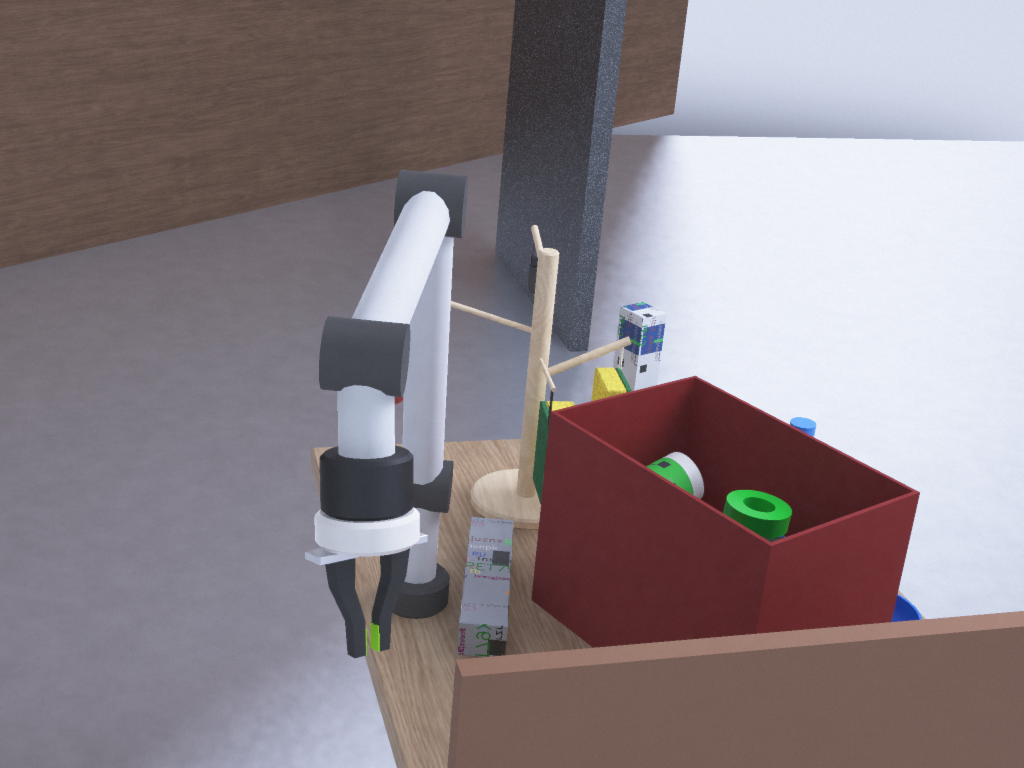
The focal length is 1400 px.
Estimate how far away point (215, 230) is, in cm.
454.8
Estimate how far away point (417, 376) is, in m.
1.30
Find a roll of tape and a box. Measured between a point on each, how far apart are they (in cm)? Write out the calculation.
Roll of tape: pixel (759, 512), depth ≈ 134.4 cm
Box: pixel (486, 588), depth ≈ 142.6 cm
Difference across the image ≈ 27.6 cm
Depth difference = 142.6 - 134.4 = 8.2 cm
Straight-line distance = sqrt(difference across the image^2 + depth difference^2) = sqrt(27.6^2 + 8.2^2) = 28.8 cm
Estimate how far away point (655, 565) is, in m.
1.31
